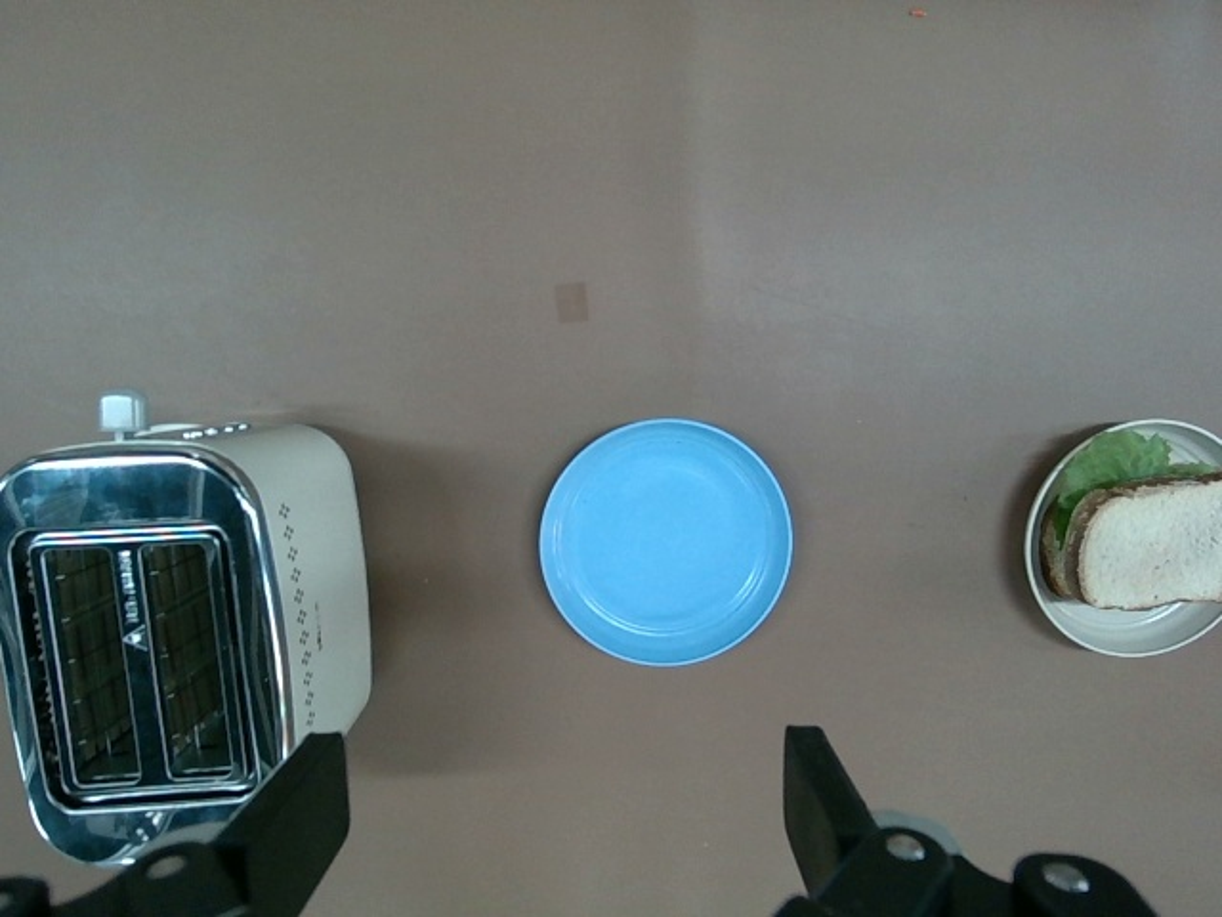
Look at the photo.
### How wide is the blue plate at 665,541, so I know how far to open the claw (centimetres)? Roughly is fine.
20 centimetres

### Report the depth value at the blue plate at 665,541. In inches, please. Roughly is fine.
24 inches

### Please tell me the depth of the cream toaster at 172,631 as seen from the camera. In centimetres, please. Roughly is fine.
42 centimetres

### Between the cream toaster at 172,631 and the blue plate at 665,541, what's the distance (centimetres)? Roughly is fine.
34 centimetres

